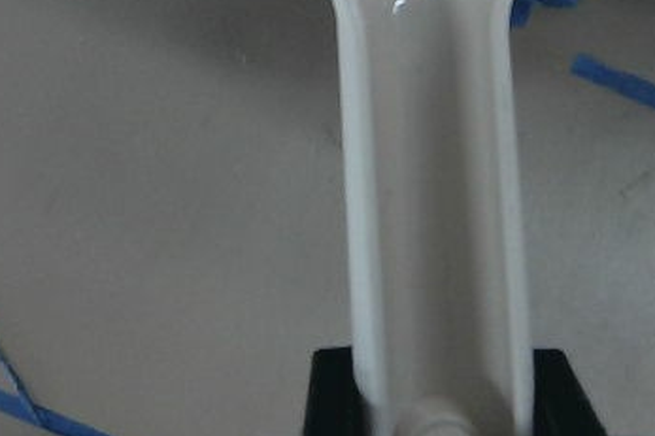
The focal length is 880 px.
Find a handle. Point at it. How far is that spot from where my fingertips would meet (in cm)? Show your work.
Where the fingertips would meet: at (439, 409), depth ≈ 16.0 cm
Handle: at (423, 31), depth ≈ 14.8 cm
Forward = object depth - fingertip depth = 14.8 - 16.0 = -1.2 cm
Right of the fingertips ≈ -0.4 cm
Down from the fingertips ≈ -6.8 cm
Total distance = sqrt(forward^2 + right^2 + down^2) = sqrt((-1.2)^2 + (-0.4)^2 + (-6.8)^2) = 6.9 cm
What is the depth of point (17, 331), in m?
0.385
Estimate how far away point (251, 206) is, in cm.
37.8
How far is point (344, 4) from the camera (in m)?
0.147
